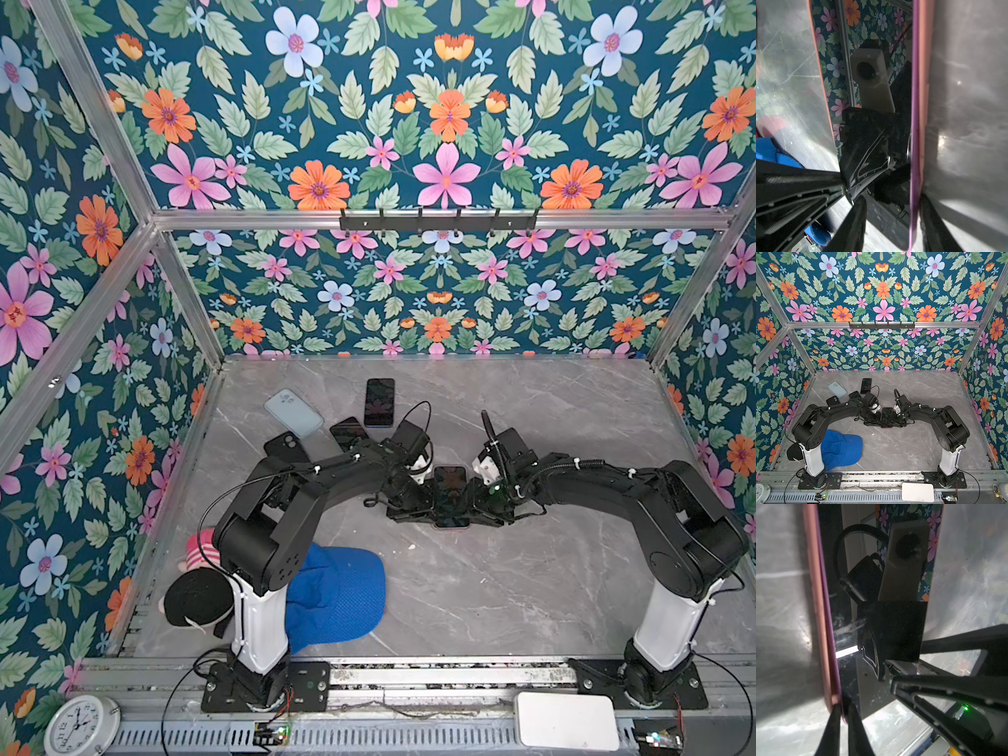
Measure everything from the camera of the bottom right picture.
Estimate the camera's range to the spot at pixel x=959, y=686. About 8.4 centimetres.
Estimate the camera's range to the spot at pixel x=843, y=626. About 8.1 centimetres.
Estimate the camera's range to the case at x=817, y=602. About 6.4 centimetres.
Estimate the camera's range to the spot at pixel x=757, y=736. About 6.7 centimetres.
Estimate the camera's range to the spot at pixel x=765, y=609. About 5.0 centimetres.
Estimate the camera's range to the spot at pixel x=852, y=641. About 8.9 centimetres.
